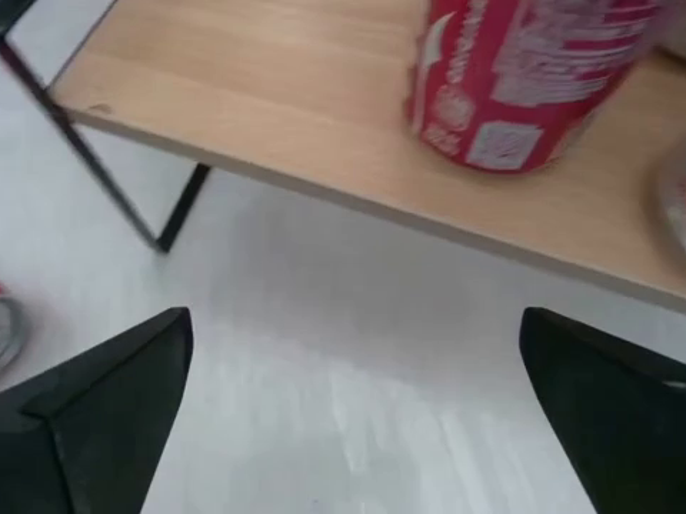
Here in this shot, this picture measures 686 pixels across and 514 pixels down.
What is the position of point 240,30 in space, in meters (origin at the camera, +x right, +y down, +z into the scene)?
(-0.043, -0.096, 0.191)

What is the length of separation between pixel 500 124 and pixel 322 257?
0.188 meters

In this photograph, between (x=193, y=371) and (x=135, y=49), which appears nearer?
(x=135, y=49)

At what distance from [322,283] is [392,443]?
0.352 feet

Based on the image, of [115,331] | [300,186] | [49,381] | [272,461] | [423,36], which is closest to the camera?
[49,381]

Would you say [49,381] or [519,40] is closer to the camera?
[49,381]

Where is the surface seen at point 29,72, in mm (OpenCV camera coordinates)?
(-113, -67, 159)

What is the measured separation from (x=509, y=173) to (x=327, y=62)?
3.33 inches

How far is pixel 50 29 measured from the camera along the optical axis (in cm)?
39.1

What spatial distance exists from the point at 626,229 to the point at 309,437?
19.5 cm

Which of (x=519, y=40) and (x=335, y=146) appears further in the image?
(x=335, y=146)

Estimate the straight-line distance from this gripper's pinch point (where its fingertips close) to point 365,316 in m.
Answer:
0.191

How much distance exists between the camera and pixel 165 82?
17.9cm

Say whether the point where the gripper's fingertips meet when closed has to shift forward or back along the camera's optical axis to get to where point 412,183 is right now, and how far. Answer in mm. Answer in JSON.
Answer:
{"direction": "forward", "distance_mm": 57}

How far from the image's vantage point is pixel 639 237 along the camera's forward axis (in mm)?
161

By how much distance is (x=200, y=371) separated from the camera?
0.917ft

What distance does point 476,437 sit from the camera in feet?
0.894

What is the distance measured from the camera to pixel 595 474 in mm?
89

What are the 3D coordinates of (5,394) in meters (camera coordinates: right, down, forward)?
(-0.047, 0.019, 0.061)

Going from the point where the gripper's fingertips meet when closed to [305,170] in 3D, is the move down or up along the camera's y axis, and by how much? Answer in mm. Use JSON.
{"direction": "up", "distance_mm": 50}

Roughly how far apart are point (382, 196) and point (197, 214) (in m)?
0.198

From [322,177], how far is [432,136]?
0.135ft

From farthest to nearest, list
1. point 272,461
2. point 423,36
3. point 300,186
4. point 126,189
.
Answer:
point 126,189 > point 272,461 > point 300,186 > point 423,36

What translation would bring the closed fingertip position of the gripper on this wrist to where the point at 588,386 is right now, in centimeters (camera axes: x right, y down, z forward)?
(4.2, 0.6, -1.9)

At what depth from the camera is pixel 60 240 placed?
311 millimetres

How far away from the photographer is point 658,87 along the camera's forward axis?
0.618 ft

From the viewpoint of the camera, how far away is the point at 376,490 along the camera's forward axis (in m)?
0.258
